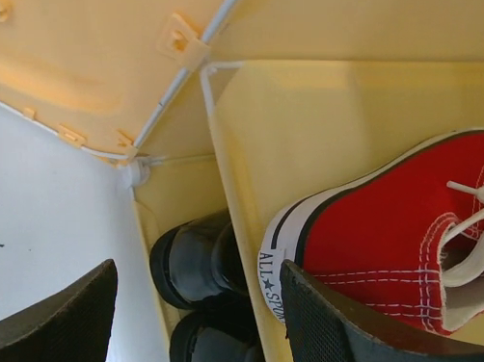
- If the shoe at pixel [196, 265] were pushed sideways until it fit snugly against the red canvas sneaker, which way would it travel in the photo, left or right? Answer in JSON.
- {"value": "right"}
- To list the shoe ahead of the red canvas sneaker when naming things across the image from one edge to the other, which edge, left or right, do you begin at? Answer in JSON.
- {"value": "left"}
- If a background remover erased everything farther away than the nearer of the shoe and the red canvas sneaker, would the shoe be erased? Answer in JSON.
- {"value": "yes"}
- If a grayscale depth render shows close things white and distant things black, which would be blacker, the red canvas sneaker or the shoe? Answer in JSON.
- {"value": "the shoe"}
